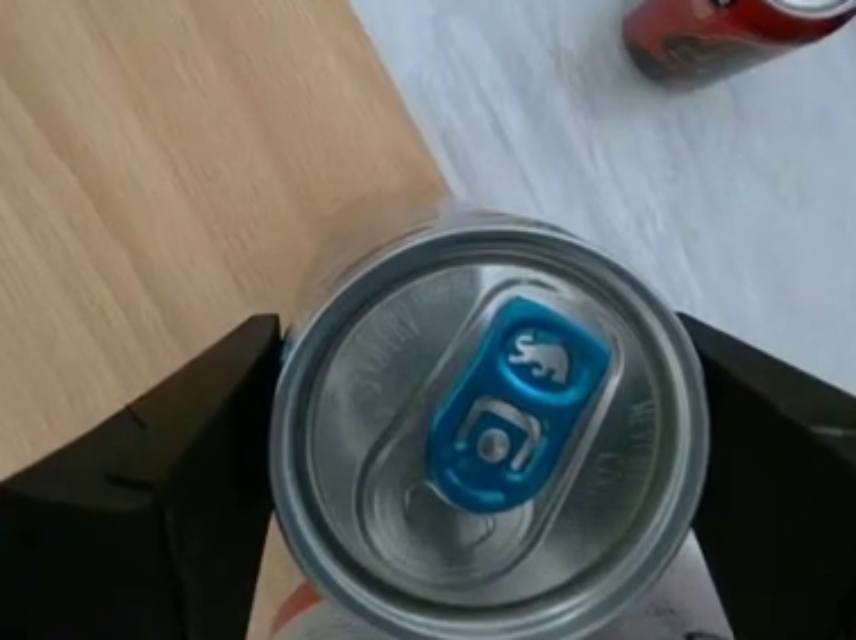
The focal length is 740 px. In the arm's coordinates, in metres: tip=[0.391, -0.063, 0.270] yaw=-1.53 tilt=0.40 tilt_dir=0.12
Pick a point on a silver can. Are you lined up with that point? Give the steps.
Silver can: at (480, 427)
Spot straight below the gripper: (475, 365)
Offset right in the picture ≈ -0.001 m
Offset up in the picture ≈ -0.004 m
Picture right, in the arm's axes = (cos(yaw), sin(yaw)) = (cos(-1.53), sin(-1.53)) = (0.041, -0.999)
Picture up, in the arm's axes = (-sin(yaw), cos(yaw)) = (0.999, 0.041)
Move = offset right · picture right + offset up · picture up = -0.001 · (0.041, -0.999) + (-0.004) · (0.999, 0.041) = (-0.004, 0.001) m
New position = tip + move = (0.391, -0.063) + (-0.004, 0.001) = (0.387, -0.062) m
Length of the move = √((-0.004)² + 0.001²) = 0.004 m
Lined up (within 0.02 m)? 0.004 < 0.02, so yes
